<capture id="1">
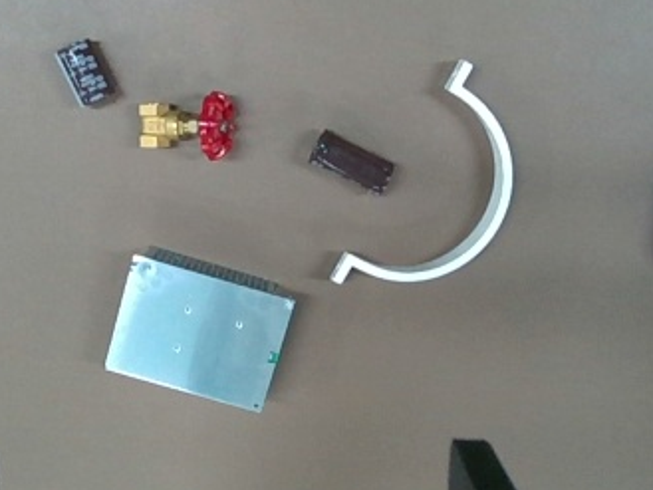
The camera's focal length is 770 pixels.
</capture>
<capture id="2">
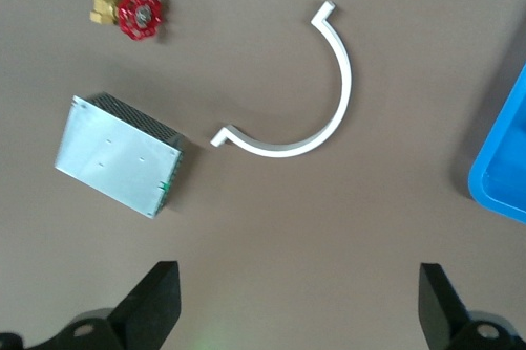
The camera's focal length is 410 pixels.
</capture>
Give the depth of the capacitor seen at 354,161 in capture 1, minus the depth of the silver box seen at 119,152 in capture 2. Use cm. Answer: 14.1
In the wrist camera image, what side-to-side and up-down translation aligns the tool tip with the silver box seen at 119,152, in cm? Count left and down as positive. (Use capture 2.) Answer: (+22.0, -1.3)
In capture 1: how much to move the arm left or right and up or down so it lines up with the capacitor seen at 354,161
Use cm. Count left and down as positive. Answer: (-7.4, -4.7)
